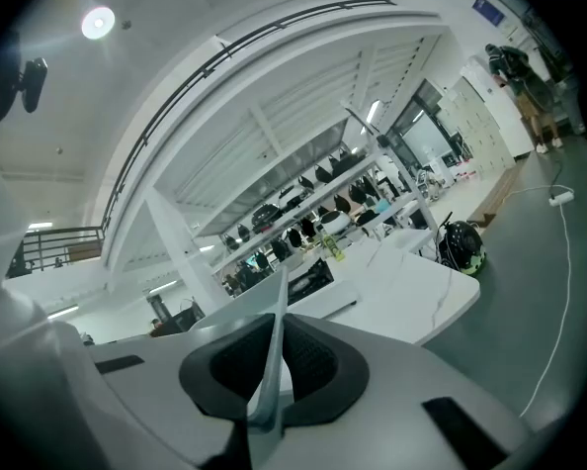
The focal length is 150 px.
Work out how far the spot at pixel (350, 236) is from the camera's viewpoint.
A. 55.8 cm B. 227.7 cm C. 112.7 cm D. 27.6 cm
C
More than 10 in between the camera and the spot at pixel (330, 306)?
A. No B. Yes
B
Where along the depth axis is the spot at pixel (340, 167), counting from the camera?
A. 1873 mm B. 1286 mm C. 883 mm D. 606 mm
B
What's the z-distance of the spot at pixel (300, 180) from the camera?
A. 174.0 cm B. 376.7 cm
A
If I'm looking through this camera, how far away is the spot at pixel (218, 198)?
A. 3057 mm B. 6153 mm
A
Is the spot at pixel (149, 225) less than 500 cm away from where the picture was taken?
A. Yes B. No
A
